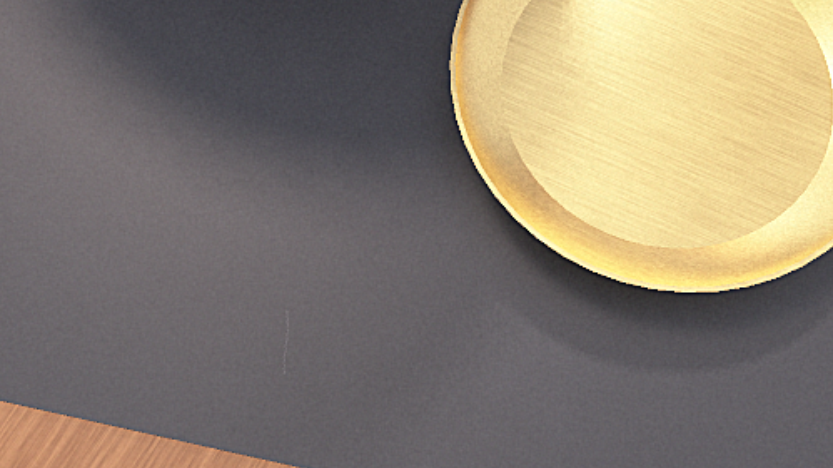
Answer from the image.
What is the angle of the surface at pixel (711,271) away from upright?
Roughly 54°.
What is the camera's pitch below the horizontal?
Roughly 72°.
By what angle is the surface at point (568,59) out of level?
Roughly 0°.
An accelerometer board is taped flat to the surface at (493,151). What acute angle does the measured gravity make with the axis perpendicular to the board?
Roughly 35°.
